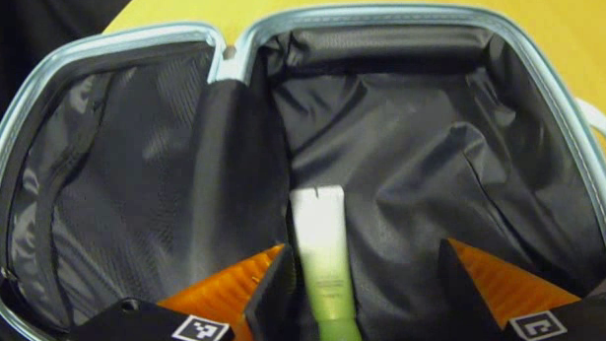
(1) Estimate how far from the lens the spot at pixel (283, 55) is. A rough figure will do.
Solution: 0.24 meters
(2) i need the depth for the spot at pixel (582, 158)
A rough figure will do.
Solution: 0.14 meters
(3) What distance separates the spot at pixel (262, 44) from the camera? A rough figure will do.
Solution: 0.22 meters
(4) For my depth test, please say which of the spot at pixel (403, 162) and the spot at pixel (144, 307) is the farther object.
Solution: the spot at pixel (403, 162)
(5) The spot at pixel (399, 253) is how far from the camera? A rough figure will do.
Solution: 0.19 meters
